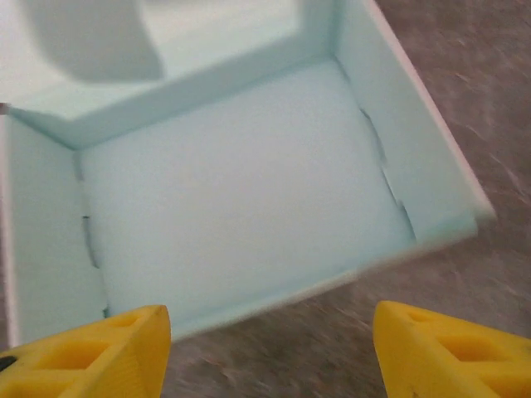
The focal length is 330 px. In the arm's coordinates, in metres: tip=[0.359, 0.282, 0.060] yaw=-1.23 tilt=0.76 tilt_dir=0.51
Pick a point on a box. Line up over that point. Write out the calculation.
Box: pixel (221, 188)
Going straight down, the gripper lands at: (285, 311)
Offset right in the image ≈ -0.029 m
Offset up in the image ≈ 0.054 m
Image right, in the arm's axes = (cos(yaw), sin(yaw)) = (cos(-1.23), sin(-1.23)) = (0.334, -0.942)
Image up, in the arm's axes = (-sin(yaw), cos(yaw)) = (0.942, 0.334)
Move = offset right · image right + offset up · image up = -0.029 · (0.334, -0.942) + 0.054 · (0.942, 0.334) = (0.041, 0.045) m
Goal = tip + move = (0.359, 0.282) + (0.041, 0.045) = (0.400, 0.327) m
Distance to move = √(0.041² + 0.045²) = 0.061 m
Lined up before moving (within 0.02 m)? 0.061 ≥ 0.02, so no
